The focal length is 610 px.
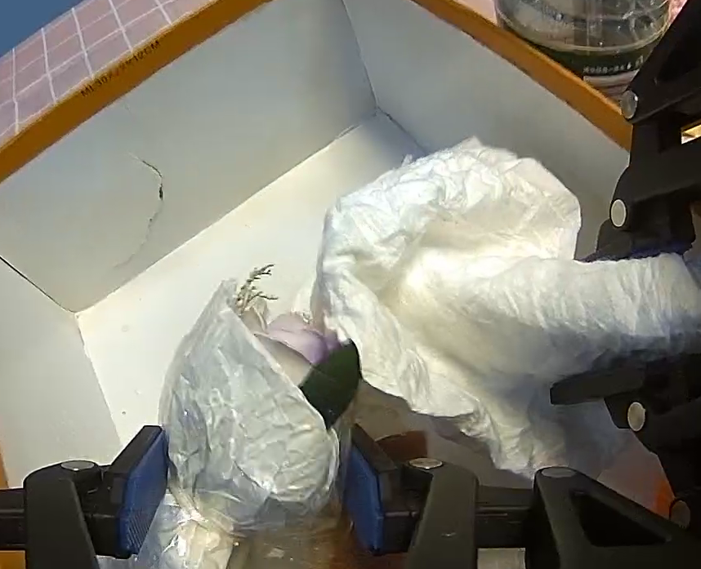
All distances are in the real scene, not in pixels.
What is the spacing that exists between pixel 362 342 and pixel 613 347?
0.197 feet

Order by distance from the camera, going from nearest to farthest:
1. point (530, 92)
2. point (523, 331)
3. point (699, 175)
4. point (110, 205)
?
point (699, 175) < point (523, 331) < point (530, 92) < point (110, 205)

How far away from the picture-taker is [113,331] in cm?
30.9

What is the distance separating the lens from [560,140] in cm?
18.9

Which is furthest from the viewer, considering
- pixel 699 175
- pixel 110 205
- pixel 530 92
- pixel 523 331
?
pixel 110 205

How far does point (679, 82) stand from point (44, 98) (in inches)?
19.02

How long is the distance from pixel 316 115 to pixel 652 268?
22.4 cm

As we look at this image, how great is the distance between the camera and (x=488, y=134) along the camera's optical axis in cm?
23.7

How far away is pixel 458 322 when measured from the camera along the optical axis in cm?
15.2

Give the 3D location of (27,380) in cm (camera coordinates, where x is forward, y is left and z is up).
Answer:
(22.6, 13.3, -4.0)

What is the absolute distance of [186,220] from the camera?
0.316 meters

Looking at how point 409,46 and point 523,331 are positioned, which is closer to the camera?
point 523,331

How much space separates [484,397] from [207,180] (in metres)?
0.204

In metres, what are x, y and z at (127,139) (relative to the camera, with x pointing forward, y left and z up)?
(0.264, 0.102, 0.068)

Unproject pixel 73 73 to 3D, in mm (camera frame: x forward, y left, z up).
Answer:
(459, 230, 183)

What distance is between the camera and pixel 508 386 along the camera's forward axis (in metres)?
0.157

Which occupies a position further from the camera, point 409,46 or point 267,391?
point 409,46

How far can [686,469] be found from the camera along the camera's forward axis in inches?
4.51

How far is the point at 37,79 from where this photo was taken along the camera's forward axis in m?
0.474

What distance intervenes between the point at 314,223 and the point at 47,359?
0.149m

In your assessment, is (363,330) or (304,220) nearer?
(363,330)

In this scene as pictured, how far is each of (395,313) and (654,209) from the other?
7.0cm

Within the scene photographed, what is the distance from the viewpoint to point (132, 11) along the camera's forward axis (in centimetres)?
48.4
